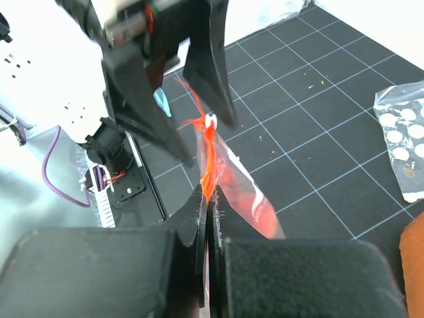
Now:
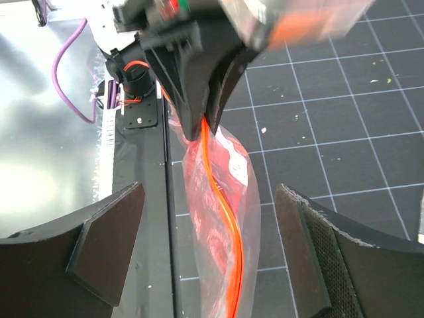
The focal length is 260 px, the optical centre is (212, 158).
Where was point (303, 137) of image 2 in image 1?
[273, 151]
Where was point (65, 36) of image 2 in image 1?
[45, 146]
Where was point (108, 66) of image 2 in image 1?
[90, 154]
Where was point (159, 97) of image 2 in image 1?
[140, 164]
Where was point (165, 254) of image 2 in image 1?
hidden
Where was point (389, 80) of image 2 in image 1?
[322, 82]
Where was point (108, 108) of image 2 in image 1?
[99, 190]
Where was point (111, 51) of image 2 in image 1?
[86, 138]
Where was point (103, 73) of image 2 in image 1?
[86, 163]
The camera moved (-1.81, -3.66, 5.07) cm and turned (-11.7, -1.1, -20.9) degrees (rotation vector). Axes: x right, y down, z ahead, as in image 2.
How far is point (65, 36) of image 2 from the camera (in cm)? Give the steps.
Match in image 1: (45, 146)
Lens distortion: small
Corrected for the turn = (45, 146) rotated by (11.7, 1.1, 20.9) degrees = (69, 32)
Shift in x = 69 - 65 = 4 px, too small to triangulate
Depth by eye ≈ 64.8 cm
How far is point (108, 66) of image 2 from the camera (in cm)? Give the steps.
Match in image 1: (90, 154)
Lens distortion: small
Corrected for the turn = (90, 154) rotated by (11.7, 1.1, 20.9) degrees = (111, 57)
Shift in y = 57 - 66 = -9 px, too small to triangulate
Depth by eye ≈ 46.4 cm
